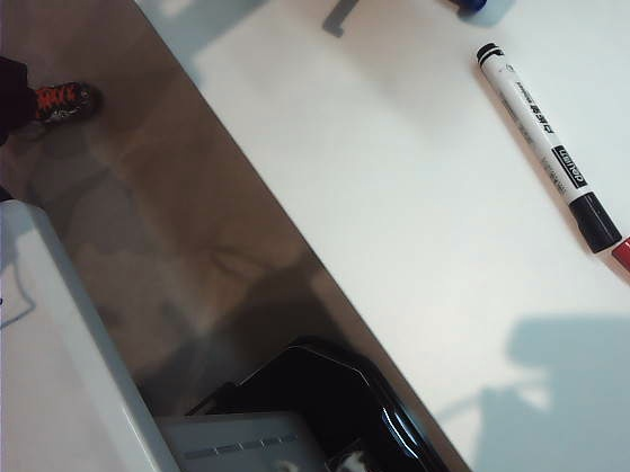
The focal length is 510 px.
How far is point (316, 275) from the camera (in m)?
1.23
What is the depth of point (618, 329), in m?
0.28
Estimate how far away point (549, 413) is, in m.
0.29
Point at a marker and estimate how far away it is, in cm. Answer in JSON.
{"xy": [600, 231], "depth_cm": 28.5}
